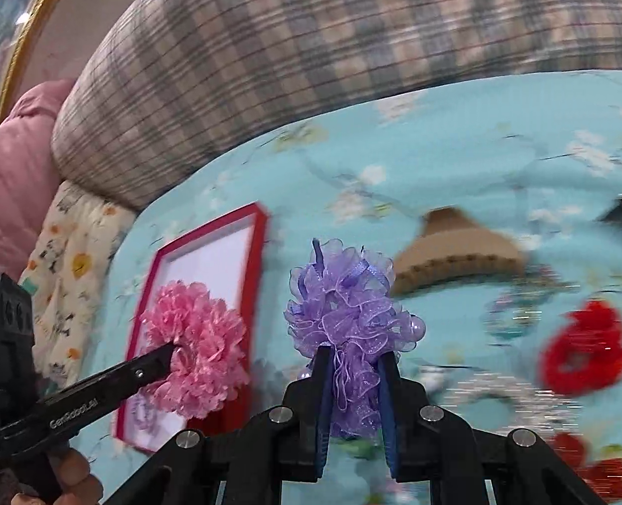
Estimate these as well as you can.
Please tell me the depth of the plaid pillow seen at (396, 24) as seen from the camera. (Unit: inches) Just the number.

11.9

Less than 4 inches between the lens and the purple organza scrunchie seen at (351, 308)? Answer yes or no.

No.

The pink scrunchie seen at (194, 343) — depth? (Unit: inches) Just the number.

7.2

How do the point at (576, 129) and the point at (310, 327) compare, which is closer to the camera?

point at (310, 327)

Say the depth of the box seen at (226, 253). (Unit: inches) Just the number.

15.0

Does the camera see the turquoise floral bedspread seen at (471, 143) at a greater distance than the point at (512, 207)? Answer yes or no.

Yes.

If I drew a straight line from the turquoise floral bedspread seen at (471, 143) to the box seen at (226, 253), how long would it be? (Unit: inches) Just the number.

12.1

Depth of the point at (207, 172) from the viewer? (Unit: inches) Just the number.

19.2

